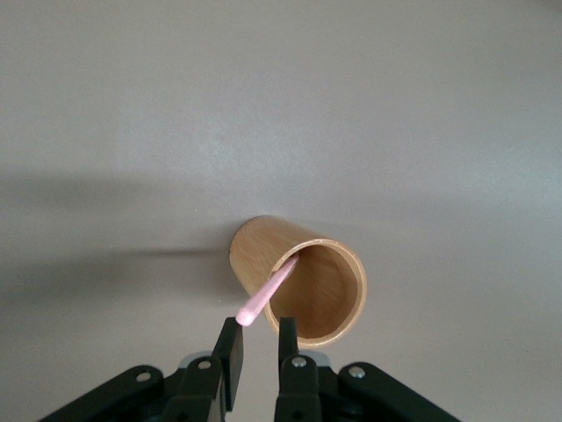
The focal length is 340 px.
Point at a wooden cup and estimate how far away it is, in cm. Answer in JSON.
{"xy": [322, 294], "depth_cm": 29.1}
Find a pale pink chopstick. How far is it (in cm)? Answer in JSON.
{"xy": [248, 312], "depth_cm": 15.5}
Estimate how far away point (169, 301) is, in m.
0.33
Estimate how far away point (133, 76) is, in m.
0.30
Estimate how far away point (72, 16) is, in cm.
27.9
